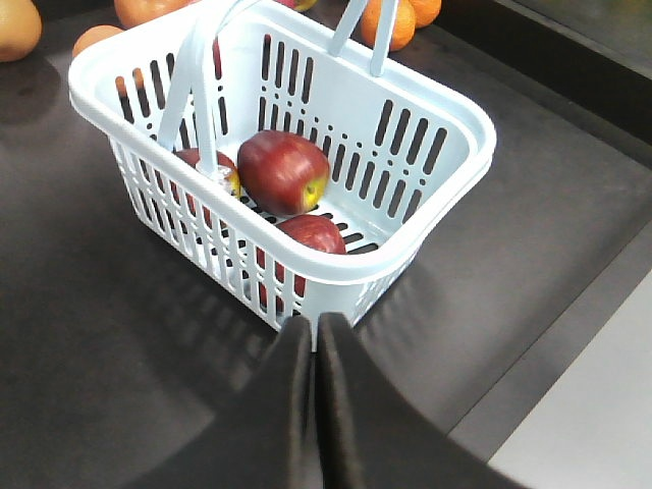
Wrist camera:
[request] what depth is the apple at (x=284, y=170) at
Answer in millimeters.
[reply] Estimated at 431 mm.
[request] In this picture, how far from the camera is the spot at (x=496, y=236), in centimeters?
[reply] It's 48.9 cm away.
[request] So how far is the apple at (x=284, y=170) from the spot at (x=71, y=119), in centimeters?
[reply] The distance is about 27.1 cm.
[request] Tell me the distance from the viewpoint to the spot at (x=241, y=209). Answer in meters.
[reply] Somewhere near 0.280 m.
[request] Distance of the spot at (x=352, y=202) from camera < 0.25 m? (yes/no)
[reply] No
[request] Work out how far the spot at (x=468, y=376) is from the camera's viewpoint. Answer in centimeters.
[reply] Approximately 39.1 cm.
